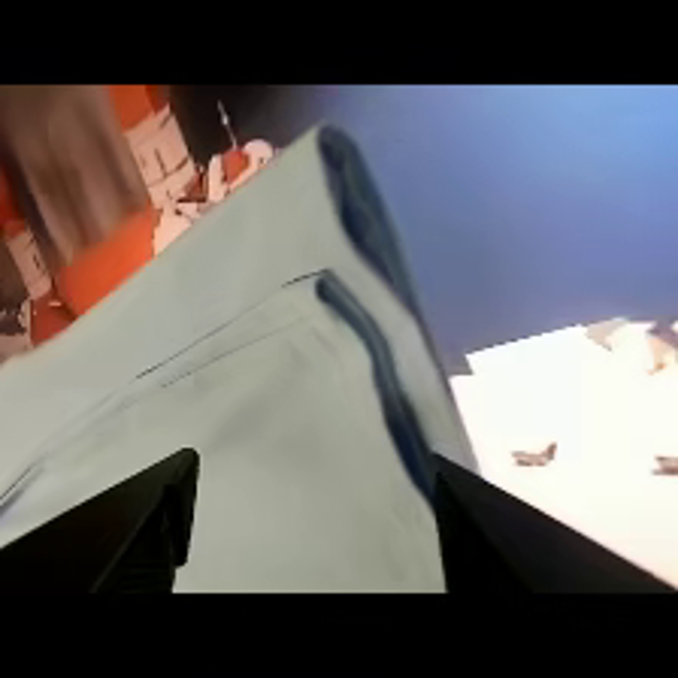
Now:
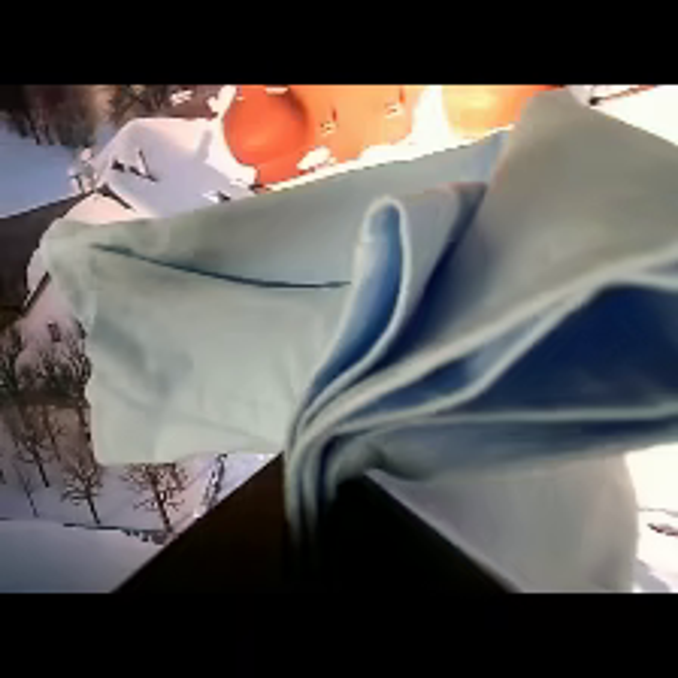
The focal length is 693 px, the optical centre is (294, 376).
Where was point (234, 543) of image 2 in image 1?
on the gripper
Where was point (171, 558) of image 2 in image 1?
on the gripper
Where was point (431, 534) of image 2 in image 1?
on the gripper
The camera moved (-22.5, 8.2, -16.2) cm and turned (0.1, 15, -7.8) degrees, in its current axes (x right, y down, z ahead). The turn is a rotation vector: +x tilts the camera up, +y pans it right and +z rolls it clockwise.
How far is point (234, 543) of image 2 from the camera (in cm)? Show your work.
Match in image 1: it moves with the camera, so can't triangulate
Estimated depth ≈ 11.3 cm
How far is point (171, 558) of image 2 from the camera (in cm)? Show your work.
Match in image 1: it moves with the camera, so can't triangulate
Estimated depth ≈ 10.9 cm
